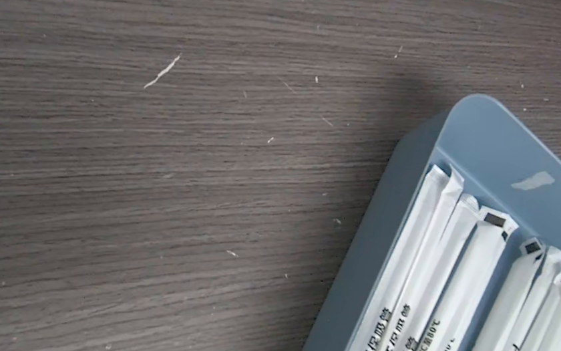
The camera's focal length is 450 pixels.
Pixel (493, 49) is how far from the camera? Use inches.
12.5 in
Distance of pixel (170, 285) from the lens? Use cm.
19.1 cm
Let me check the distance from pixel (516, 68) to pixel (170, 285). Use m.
0.258 m
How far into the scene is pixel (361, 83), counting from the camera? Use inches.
10.3 in
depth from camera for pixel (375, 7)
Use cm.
27.6 cm
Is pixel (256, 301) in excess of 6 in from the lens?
yes
